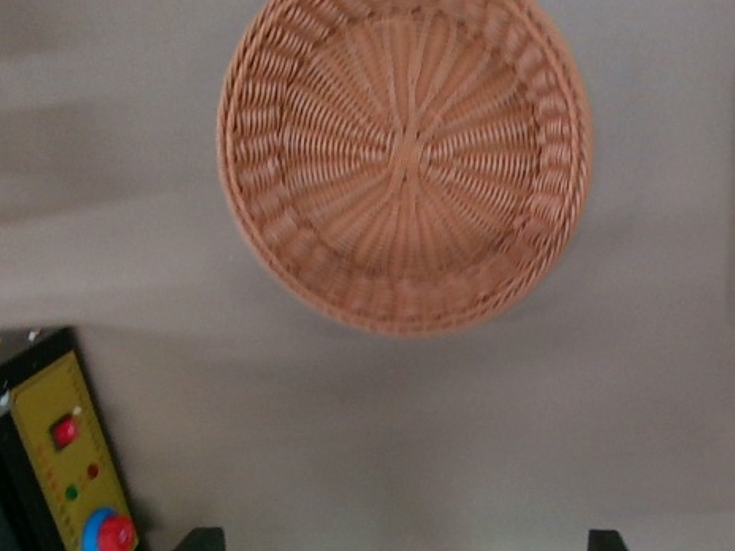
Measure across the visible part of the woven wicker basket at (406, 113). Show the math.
Physical size ~ 28.8 cm
Edge pixels: (219, 144), (591, 144)
Apparent size = 591 - 219 = 372 px
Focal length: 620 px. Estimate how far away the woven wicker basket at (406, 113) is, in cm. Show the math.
Distance = focal length * physical size / apparent size = 620 * 28.8 / 372 = 48.0 cm
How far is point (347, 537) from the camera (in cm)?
68.3
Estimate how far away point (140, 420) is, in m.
0.63
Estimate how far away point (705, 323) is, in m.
0.58
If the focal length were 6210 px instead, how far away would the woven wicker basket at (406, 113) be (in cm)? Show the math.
Distance = focal length * physical size / apparent size = 6210 * 28.8 / 372 = 480.8 cm
